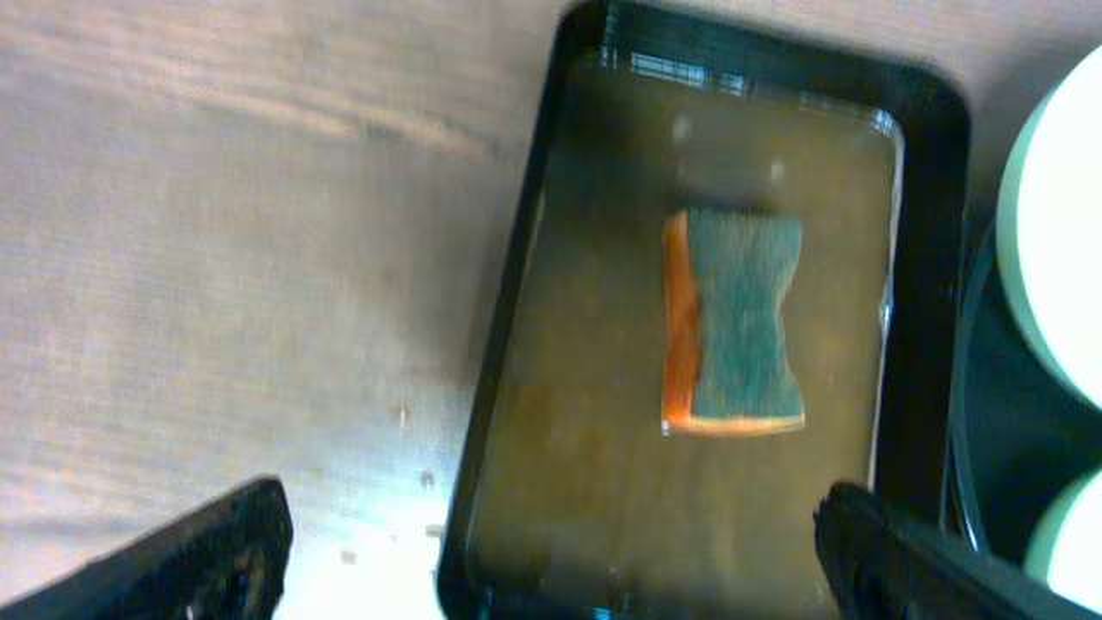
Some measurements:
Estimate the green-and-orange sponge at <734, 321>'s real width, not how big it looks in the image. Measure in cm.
Side to side, the width of the green-and-orange sponge at <734, 321> is about 4.9 centimeters.

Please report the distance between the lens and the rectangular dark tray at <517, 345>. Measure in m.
The z-distance from the camera to the rectangular dark tray at <517, 345> is 0.251 meters.

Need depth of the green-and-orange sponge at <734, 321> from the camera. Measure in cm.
The distance between the lens and the green-and-orange sponge at <734, 321> is 23.1 centimeters.

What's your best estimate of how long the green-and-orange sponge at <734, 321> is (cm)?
At full length, the green-and-orange sponge at <734, 321> measures close to 9.5 centimeters.

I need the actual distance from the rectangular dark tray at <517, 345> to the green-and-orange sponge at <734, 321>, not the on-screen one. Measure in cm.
The distance from the rectangular dark tray at <517, 345> to the green-and-orange sponge at <734, 321> is 9.4 centimeters.

